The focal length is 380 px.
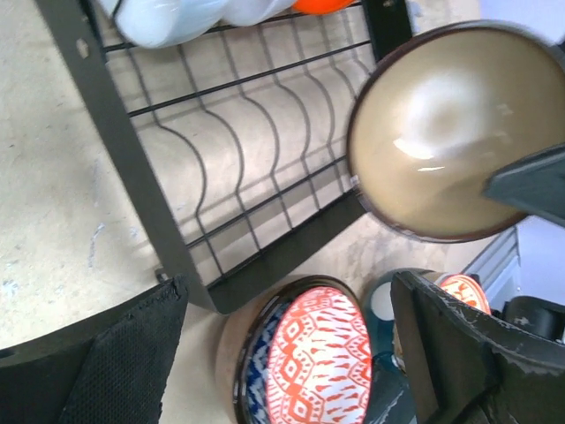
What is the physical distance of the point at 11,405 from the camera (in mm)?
65

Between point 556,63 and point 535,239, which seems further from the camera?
point 535,239

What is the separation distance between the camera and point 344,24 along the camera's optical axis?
14.50 inches

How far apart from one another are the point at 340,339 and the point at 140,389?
20.6 cm

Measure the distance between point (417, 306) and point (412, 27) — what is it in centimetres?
32.1

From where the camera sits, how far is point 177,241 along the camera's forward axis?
210 millimetres

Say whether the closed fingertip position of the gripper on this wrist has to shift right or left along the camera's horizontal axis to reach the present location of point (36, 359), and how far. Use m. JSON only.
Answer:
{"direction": "left", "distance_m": 0.051}

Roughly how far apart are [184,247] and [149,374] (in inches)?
3.82

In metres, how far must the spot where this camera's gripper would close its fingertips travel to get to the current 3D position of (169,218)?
0.088

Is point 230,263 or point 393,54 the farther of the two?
point 230,263

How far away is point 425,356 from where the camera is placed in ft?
0.382

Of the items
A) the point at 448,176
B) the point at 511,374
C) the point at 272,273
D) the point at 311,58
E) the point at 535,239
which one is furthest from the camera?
the point at 535,239

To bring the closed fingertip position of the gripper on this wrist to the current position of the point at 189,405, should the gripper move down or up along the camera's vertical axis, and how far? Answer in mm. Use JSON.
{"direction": "down", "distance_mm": 118}

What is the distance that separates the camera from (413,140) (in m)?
0.189

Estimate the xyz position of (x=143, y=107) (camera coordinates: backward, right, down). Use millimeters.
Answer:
(-260, -91, -69)

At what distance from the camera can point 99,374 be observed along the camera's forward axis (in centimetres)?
8.9

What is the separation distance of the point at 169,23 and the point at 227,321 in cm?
19.4

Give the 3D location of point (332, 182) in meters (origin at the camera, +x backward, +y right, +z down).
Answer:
(-0.374, 0.050, -0.029)

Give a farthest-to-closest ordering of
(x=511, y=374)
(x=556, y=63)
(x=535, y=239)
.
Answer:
(x=535, y=239) > (x=556, y=63) > (x=511, y=374)

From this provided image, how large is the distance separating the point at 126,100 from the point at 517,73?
225 mm

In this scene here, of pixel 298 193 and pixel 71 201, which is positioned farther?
pixel 298 193

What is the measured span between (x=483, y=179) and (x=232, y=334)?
185mm

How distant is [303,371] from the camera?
0.858 ft

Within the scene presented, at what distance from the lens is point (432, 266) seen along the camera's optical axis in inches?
20.13

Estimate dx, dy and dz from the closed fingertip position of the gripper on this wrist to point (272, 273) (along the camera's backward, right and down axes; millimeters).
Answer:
(-126, -12, 18)

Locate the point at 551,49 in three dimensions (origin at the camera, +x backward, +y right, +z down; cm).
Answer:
(-14.9, 11.3, -6.8)

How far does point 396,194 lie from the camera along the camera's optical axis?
0.199m
